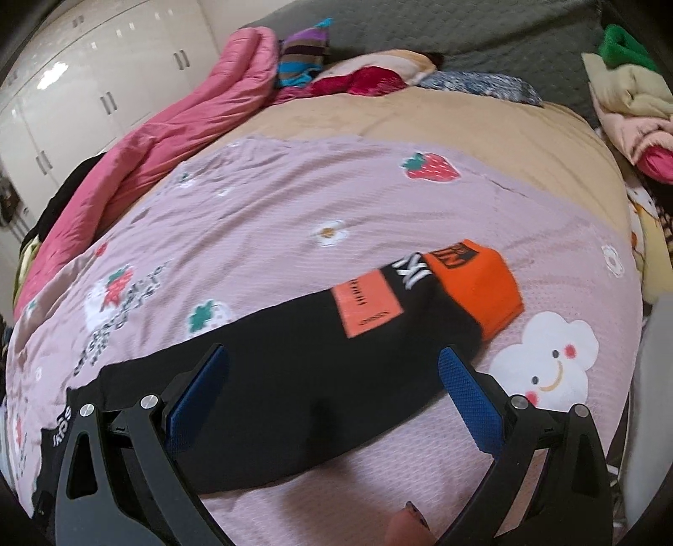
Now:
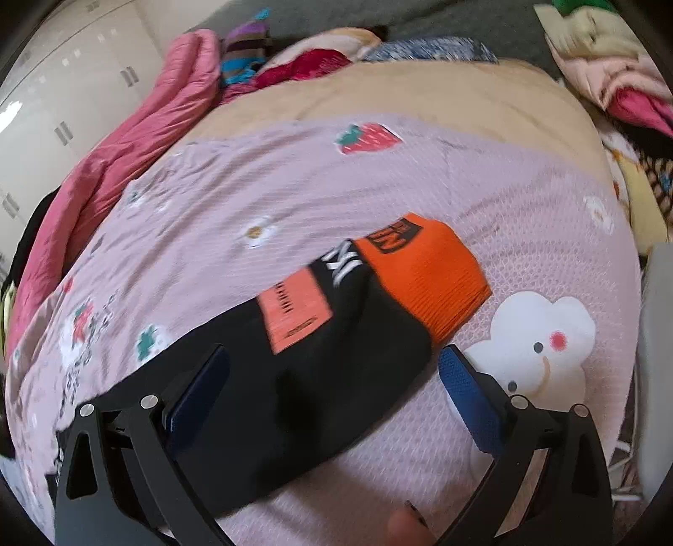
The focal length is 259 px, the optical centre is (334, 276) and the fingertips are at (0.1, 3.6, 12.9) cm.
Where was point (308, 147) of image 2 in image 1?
[376, 165]
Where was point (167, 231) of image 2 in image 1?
[232, 216]
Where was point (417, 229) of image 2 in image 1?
[473, 253]
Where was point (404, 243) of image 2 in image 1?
[463, 262]
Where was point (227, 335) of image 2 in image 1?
[300, 317]
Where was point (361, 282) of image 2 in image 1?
[429, 288]
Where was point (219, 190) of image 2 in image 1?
[290, 188]
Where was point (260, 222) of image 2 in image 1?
[334, 225]
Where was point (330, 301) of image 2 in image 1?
[401, 300]
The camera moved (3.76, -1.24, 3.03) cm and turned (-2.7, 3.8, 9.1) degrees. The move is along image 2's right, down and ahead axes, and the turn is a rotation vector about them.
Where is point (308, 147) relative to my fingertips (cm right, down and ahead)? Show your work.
In image 1: (376, 165)
Lens distortion: too large to triangulate
Estimated depth ≈ 25.7 cm
Right of the camera ≈ -2.9 cm
Down from the camera ≈ -14.1 cm
From the fingertips = (right, down, depth) - fingertips = (-2.9, -14.1, 25.7) - (0.1, 3.6, 12.9) = (-3.0, -17.7, 12.8) cm
Between the fingers? no
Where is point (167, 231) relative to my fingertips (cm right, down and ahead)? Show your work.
In image 1: (232, 216)
Lens distortion: too large to triangulate
Estimated depth ≈ 25.1 cm
Right of the camera ≈ -19.4 cm
Down from the camera ≈ -5.2 cm
From the fingertips = (right, down, depth) - fingertips = (-19.4, -5.2, 25.1) - (0.1, 3.6, 12.9) = (-19.5, -8.8, 12.2) cm
Between the fingers? no
